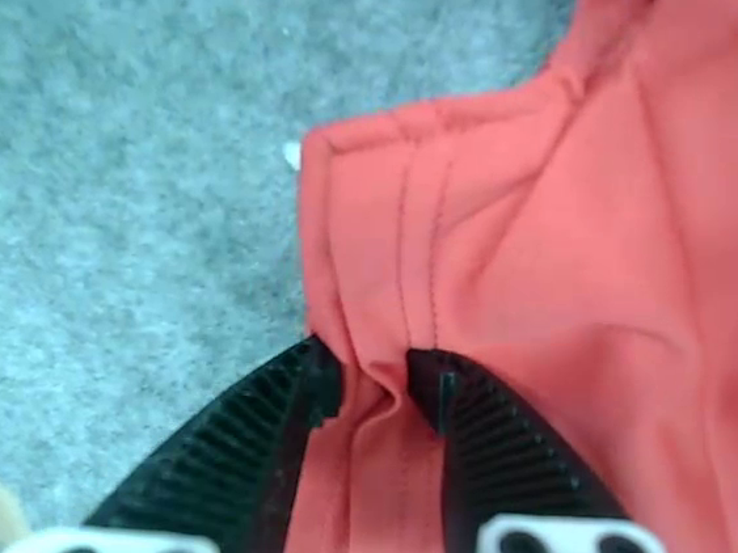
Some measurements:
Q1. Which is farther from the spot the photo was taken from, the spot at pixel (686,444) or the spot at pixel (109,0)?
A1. spot at pixel (686,444)

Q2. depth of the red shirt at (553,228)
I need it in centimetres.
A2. 10.0

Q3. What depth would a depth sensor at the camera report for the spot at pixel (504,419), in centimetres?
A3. 9.9

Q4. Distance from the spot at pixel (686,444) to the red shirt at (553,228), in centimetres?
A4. 5.3

